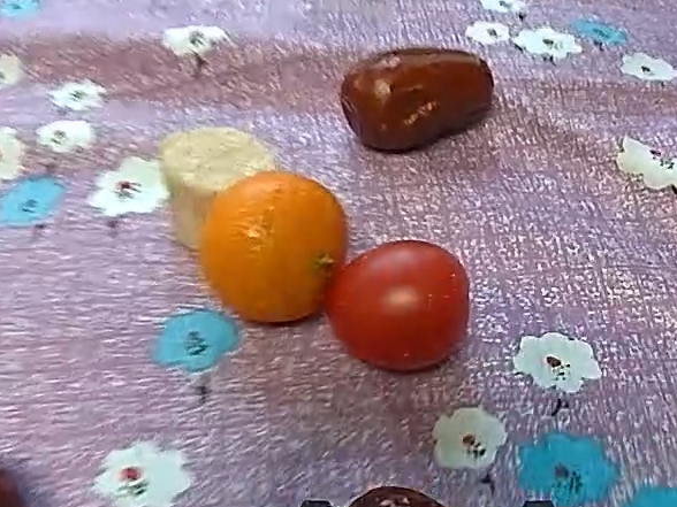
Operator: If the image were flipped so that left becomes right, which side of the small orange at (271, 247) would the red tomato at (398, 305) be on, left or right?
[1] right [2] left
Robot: 2
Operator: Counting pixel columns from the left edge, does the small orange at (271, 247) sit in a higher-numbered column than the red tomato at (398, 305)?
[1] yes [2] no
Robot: 2
